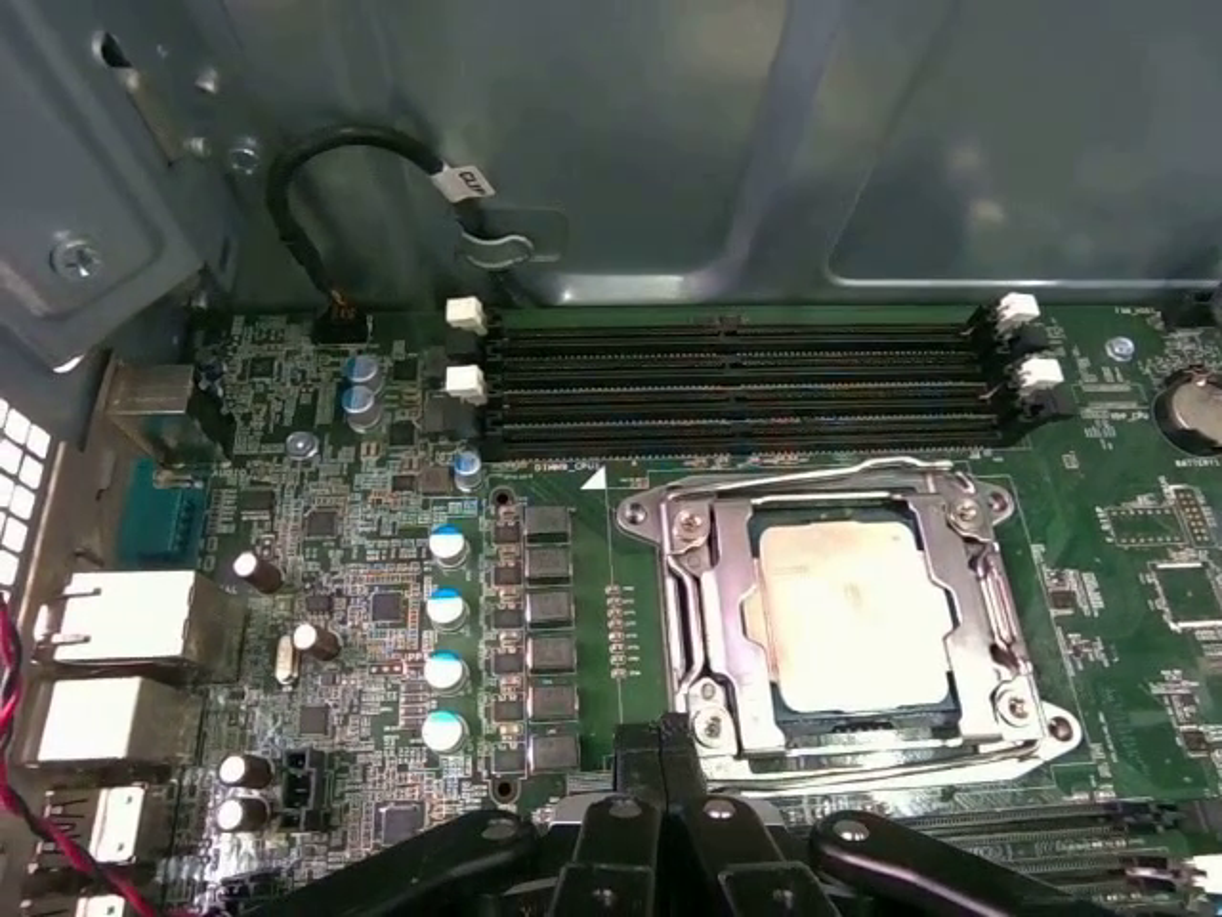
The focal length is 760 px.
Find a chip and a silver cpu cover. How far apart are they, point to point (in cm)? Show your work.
Chip: at (325, 520), depth ≈ 18.1 cm
Silver cpu cover: at (846, 650), depth ≈ 16.9 cm
Difference in the image plane ≈ 12.4 cm
Depth difference = 18.1 - 16.9 = 1.2 cm
Straight-line distance = √(difference in the image plane² + depth difference²) = √(12.4² + 1.2²) = 12.5 cm
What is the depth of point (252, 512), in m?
0.180
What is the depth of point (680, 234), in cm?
19.4
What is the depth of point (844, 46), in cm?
14.6
